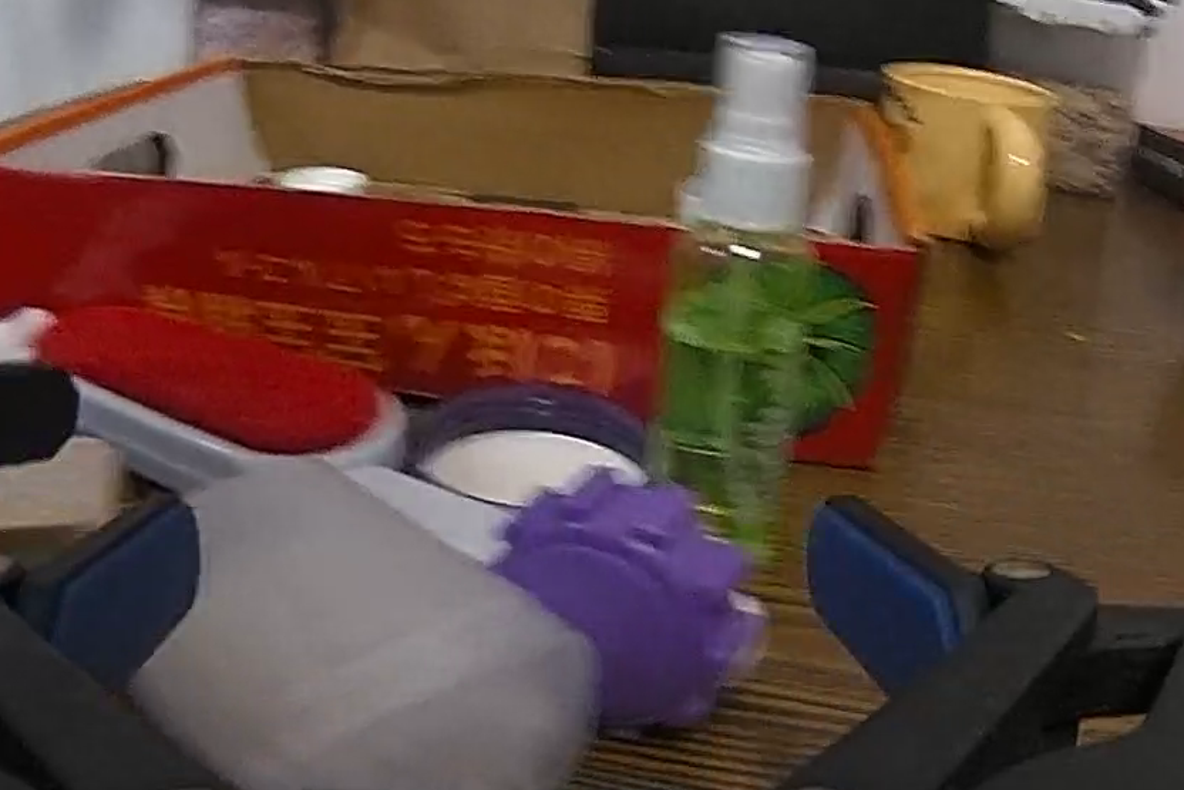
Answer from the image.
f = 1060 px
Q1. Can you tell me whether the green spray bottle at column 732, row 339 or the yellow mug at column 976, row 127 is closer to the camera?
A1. The green spray bottle.

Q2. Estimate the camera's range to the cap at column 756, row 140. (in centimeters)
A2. 22.6 cm.

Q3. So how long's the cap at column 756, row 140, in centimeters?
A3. 4.2 cm.

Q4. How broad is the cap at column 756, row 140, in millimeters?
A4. 21 mm.

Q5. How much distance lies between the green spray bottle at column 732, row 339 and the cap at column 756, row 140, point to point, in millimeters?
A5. 45 mm.

